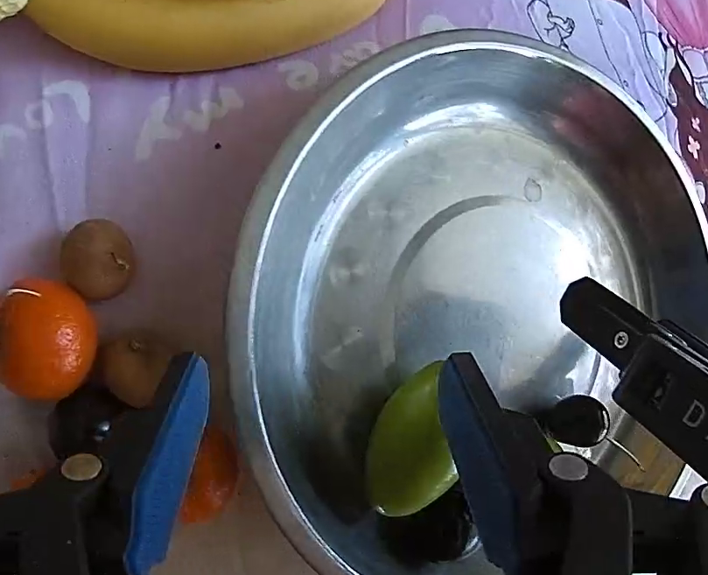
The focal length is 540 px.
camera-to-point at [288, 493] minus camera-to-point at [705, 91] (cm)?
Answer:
-14.0
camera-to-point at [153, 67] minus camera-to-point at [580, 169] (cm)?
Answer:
-6.4
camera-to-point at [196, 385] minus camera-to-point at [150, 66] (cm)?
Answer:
-6.3
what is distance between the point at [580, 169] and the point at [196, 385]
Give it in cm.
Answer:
20.6
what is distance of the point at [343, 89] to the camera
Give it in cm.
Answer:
16.7
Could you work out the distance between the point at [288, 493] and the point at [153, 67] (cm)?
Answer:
15.2
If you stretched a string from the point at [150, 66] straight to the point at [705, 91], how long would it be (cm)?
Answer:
34.3
